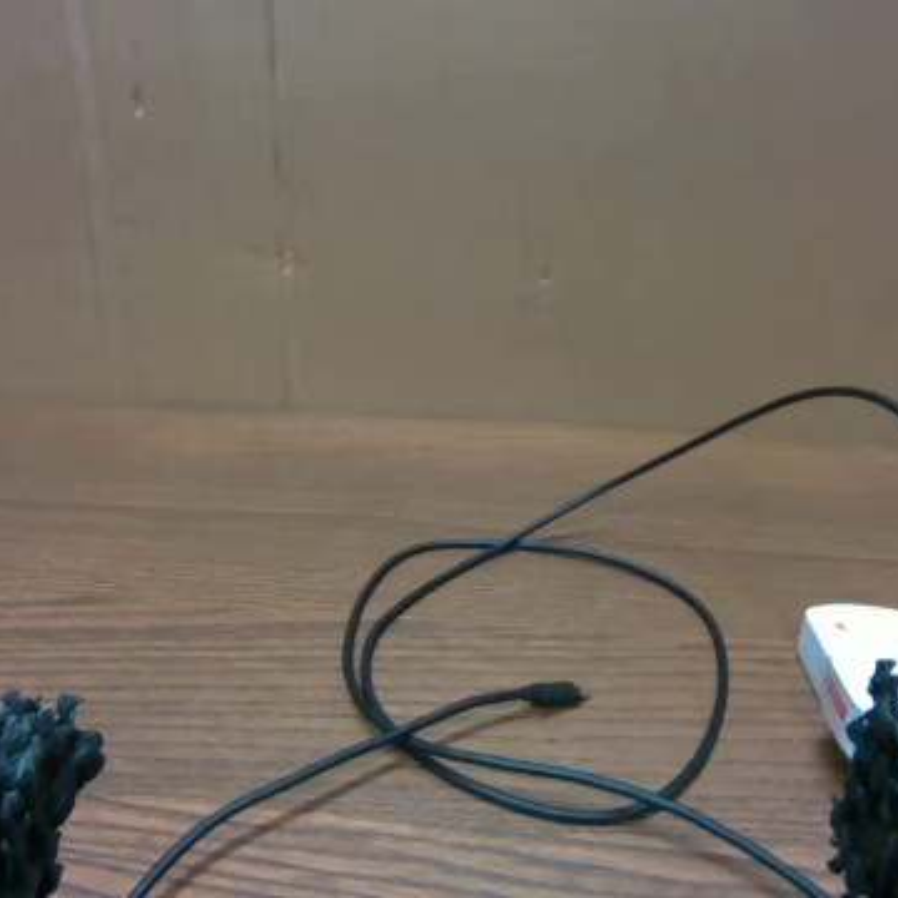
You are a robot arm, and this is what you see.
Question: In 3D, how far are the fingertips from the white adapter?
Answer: roughly 32.1 cm

